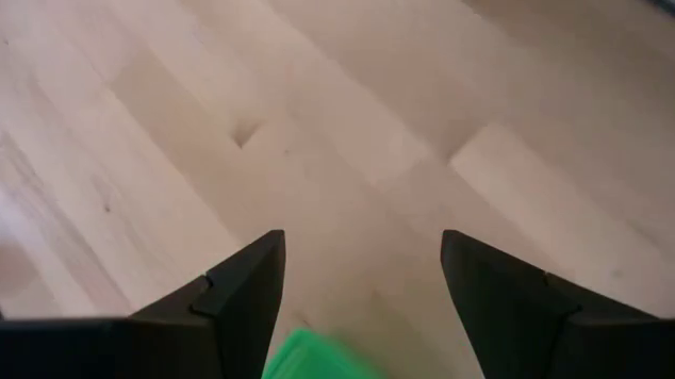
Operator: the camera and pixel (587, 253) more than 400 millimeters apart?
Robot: No
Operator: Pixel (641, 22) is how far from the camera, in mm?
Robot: 222 millimeters or so.
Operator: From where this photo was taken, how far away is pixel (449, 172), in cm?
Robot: Depth: 22.9 centimeters.
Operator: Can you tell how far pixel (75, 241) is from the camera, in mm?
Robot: That's 275 millimeters.
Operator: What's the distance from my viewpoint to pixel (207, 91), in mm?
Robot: The depth is 271 millimeters.
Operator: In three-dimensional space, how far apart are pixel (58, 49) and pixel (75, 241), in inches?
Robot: About 6.9 inches, straight-line.
